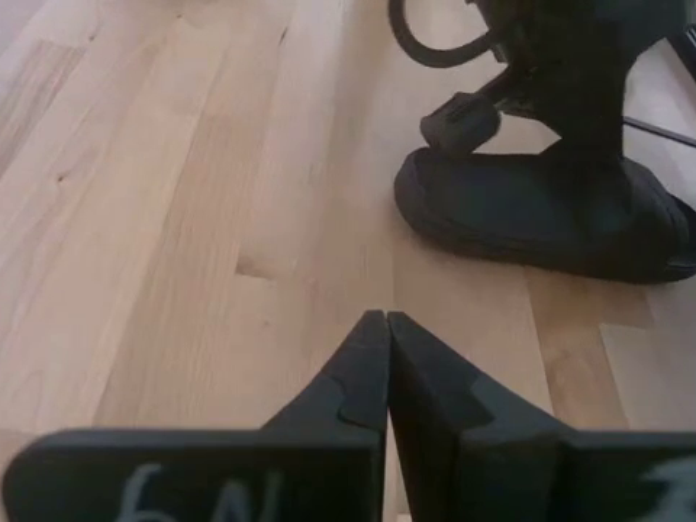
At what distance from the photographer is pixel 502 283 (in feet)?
1.023

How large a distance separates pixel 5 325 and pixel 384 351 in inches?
8.84

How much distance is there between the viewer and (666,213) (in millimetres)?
315

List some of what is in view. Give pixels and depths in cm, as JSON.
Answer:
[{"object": "black slide", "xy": [553, 213], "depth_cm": 31.3}]

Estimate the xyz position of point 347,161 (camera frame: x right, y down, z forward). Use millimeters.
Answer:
(-1, -72, 343)

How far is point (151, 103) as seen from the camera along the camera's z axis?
33.1 centimetres

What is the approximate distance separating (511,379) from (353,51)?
31.3 cm

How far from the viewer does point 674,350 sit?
12.28 inches

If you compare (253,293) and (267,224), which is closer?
(253,293)

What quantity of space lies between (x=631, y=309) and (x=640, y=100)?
29.1cm

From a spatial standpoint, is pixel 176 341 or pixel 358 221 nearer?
pixel 176 341

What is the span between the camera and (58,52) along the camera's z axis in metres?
0.339

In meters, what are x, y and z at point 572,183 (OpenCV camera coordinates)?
(0.151, -0.052, 0.318)

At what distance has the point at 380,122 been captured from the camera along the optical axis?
1.238 ft

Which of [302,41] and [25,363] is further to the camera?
[302,41]

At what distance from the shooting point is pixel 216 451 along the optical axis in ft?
0.113

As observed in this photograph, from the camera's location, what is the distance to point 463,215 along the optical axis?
30.3 cm

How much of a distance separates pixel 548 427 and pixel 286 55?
39.9 centimetres
